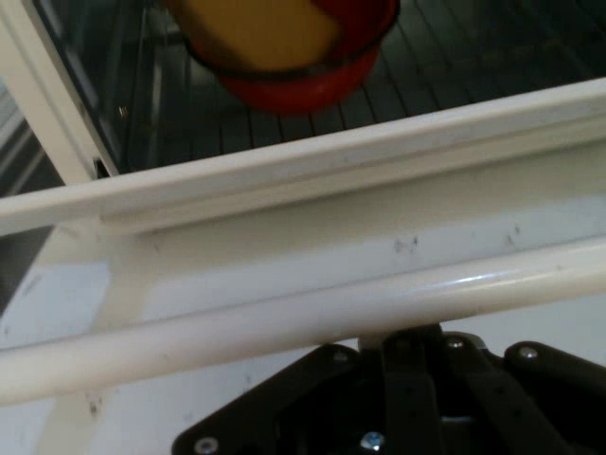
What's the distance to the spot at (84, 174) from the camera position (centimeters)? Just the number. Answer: 37.2
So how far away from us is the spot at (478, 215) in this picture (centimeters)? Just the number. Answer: 40.8
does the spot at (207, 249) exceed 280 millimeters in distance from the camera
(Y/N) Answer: Y
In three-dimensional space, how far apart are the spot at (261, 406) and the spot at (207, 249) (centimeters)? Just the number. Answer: 32.4
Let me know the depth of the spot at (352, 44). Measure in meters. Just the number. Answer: 0.436
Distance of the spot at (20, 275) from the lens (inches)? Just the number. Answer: 17.8
